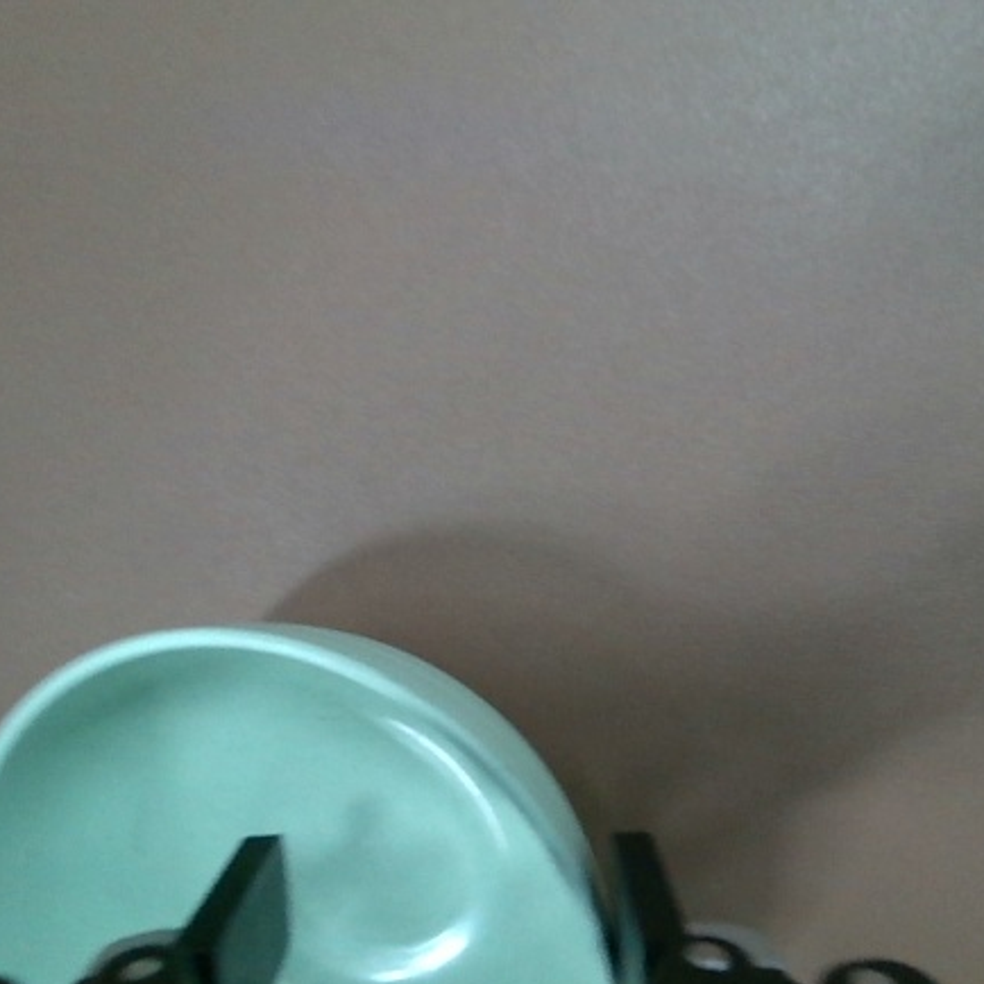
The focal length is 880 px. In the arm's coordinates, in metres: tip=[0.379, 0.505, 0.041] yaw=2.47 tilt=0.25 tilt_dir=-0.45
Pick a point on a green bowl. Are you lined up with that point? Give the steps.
Green bowl: at (232, 794)
Going straight down, the gripper lands at: (481, 809)
Error right in the image ~ -0.053 m
Error up in the image ~ 0.003 m
Image right, in the arm's axes = (cos(yaw), sin(yaw)) = (cos(2.47), sin(2.47)) = (-0.783, 0.622)
Image up, in the arm's axes = (-sin(yaw), cos(yaw)) = (-0.622, -0.783)
Move = error right * image right + error up * image up = -0.053 * (-0.783, 0.622) + 0.003 * (-0.622, -0.783) = (0.040, -0.035) m
Goal = tip + move = (0.379, 0.505) + (0.040, -0.035) = (0.419, 0.470) m
Distance to move = sqrt(0.040**2 + (-0.035)**2) = 0.053 m
Lined up (within 0.02 m)? 0.053 >= 0.02, so no
